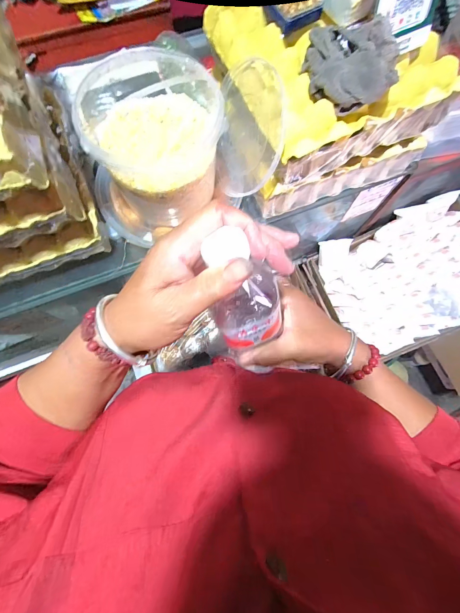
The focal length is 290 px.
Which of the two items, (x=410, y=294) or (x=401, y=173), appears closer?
(x=401, y=173)

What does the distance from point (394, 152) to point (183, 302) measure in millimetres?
490

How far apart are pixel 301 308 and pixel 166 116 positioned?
0.323m

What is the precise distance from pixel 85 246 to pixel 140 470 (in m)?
0.358

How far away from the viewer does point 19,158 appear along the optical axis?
0.895 ft

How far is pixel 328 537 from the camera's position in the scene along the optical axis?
0.160m

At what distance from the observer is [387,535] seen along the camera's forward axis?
163 millimetres

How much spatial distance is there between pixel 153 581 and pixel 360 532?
0.372 ft

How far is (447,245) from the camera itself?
2.555 feet

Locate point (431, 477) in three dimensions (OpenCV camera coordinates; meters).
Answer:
(0.146, 0.124, 0.210)

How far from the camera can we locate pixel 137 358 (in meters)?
0.223

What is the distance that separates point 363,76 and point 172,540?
481 millimetres

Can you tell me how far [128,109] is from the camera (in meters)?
0.394

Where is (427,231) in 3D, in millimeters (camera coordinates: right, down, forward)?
(534, -203, 786)

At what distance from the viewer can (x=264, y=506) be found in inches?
6.73

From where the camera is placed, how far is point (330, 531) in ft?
0.536

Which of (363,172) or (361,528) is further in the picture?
(363,172)

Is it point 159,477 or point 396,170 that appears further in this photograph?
point 396,170

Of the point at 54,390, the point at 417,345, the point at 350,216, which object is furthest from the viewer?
the point at 417,345

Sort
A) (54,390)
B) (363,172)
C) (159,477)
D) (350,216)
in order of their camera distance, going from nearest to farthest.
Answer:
1. (159,477)
2. (54,390)
3. (363,172)
4. (350,216)

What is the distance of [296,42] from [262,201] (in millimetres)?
223

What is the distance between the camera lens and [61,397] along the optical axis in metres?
0.233

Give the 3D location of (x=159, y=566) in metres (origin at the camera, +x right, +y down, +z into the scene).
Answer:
(-0.037, 0.134, 0.150)
